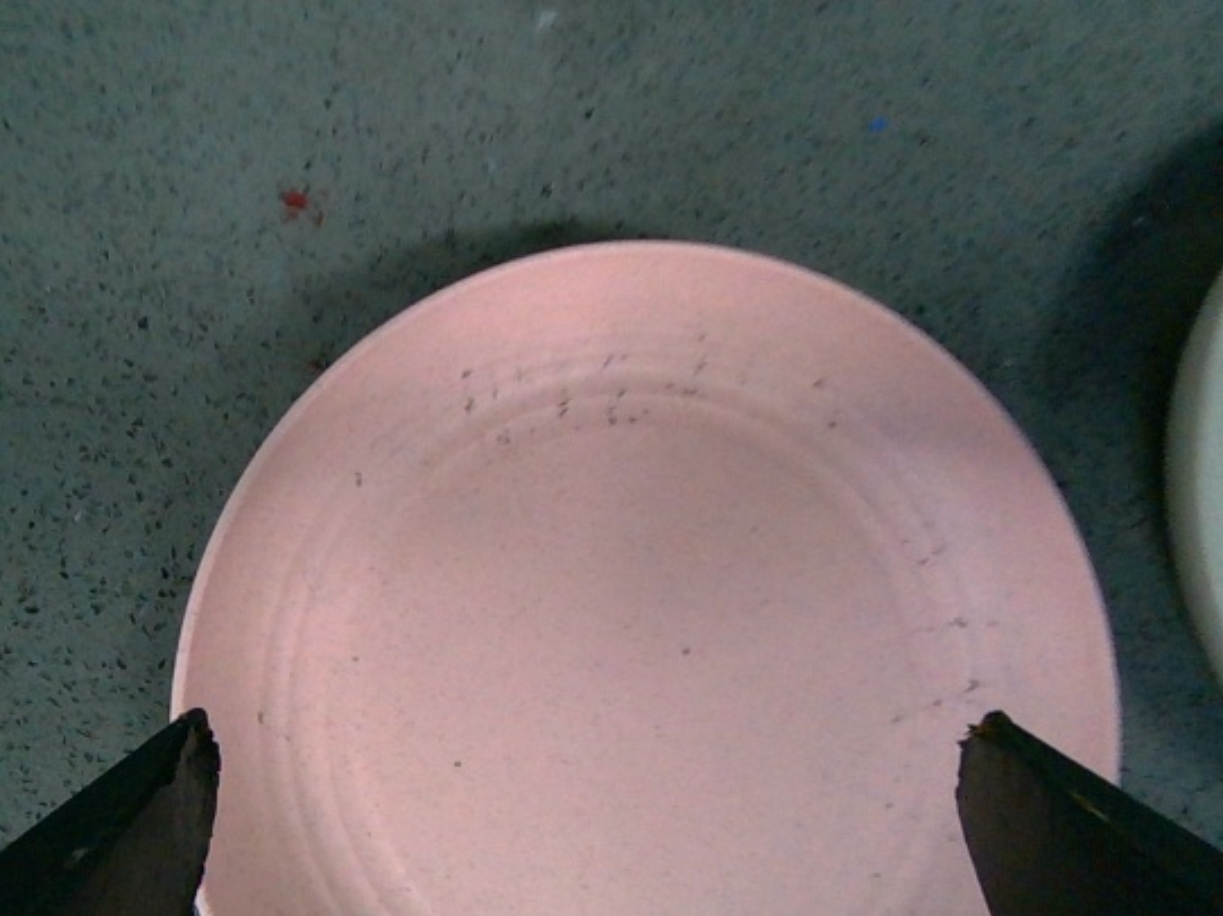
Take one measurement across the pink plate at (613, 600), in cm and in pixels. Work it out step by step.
Real size ≈ 22.5 cm
Edge pixels: (179, 663), (1111, 663)
Size in the image = 1111 - 179 = 932 px
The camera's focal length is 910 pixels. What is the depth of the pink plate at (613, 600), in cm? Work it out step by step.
Distance from the camera = focal length * real size / size in the image = 910 * 22.5 / 932 = 22.0 cm
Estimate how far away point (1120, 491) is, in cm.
25.9
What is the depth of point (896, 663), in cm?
24.0
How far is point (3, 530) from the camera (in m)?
0.21
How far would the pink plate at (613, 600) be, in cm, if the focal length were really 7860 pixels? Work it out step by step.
Distance from the camera = focal length * real size / size in the image = 7860 * 22.5 / 932 = 189.8 cm
